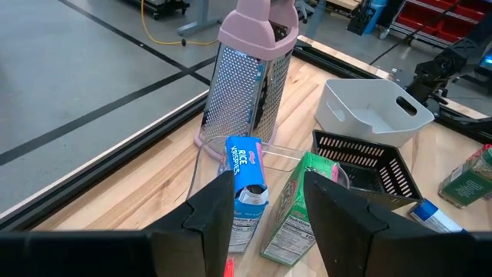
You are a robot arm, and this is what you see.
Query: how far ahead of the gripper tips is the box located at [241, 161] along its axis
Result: 113mm
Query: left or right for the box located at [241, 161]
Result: Left
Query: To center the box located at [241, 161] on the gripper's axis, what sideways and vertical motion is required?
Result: Left 16mm / down 41mm
